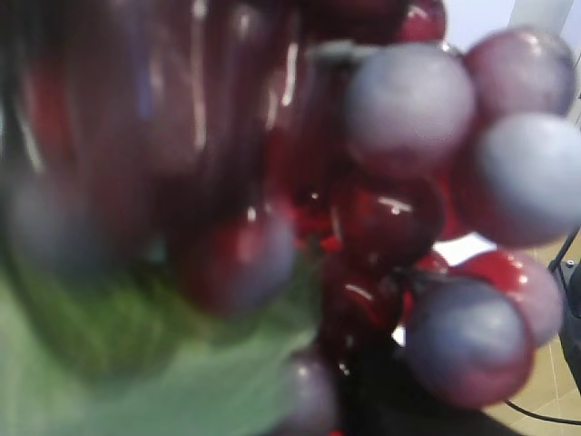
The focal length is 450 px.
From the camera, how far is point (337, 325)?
3.4 inches
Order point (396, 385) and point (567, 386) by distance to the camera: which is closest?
point (396, 385)
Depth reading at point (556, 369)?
44.2 inches
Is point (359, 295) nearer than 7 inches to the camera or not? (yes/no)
yes
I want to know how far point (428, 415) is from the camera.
2.6 inches
